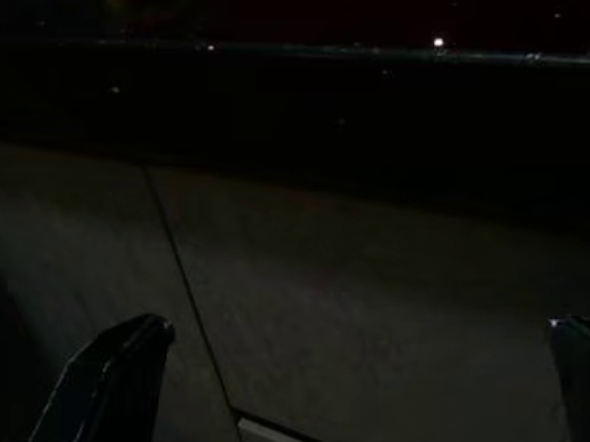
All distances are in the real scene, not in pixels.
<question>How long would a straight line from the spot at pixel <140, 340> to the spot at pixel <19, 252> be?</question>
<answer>0.366 m.</answer>
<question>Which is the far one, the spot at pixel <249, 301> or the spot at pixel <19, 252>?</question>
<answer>The spot at pixel <19, 252>.</answer>
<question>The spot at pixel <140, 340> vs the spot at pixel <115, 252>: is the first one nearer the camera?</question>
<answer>Yes.</answer>
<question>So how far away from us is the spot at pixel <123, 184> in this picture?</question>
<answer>0.316 m.</answer>
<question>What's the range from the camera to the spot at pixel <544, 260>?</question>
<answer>0.203 m.</answer>
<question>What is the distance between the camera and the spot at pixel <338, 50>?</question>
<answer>0.183 m.</answer>
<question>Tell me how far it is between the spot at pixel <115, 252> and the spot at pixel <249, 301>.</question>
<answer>0.092 m.</answer>
